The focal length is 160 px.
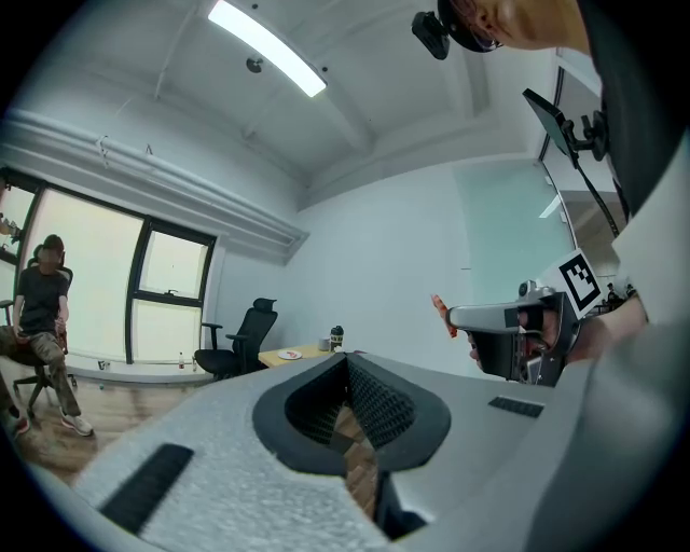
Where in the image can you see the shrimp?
[442,312]

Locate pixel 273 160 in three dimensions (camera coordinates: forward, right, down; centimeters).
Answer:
(214.4, -111.4, -178.7)

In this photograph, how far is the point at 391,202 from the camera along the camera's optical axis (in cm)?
161.3

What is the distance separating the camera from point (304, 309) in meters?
2.052

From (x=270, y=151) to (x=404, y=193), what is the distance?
217.0cm

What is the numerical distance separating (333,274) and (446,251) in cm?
119.8

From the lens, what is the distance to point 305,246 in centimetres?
228.8

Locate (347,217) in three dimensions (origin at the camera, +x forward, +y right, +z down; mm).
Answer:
(1929, 43, -688)

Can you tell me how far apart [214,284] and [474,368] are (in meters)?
2.699

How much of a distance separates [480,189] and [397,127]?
5.122 ft

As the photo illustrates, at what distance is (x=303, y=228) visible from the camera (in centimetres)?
241.5

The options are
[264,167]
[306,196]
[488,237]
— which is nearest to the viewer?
[488,237]

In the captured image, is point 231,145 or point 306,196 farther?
point 306,196

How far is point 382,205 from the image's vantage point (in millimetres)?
1673

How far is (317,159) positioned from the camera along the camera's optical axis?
7.782 ft

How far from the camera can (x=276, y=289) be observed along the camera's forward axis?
2.376m

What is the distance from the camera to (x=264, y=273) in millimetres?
2233

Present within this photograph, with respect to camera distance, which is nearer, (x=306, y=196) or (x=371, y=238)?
(x=371, y=238)
